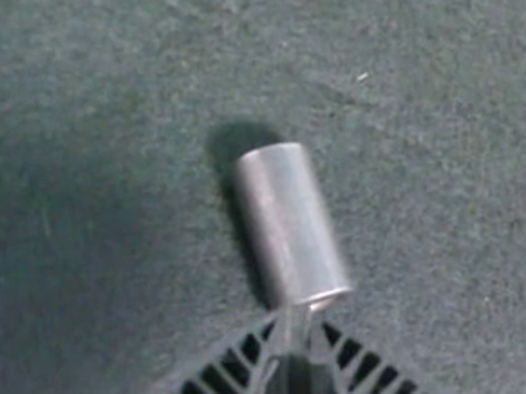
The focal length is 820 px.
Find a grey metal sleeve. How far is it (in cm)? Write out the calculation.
Location: (290, 219)
Edges: (247, 242), (328, 215)
Apparent size = √((328 - 247)² + (242 - 215)²) = 85 px
True size ≈ 1.7 cm
Depth = focal length · true size / apparent size = 820 · 1.7 / 85 = 16.4 cm
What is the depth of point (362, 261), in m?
0.176
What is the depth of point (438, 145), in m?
0.193
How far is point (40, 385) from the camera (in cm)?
14.7
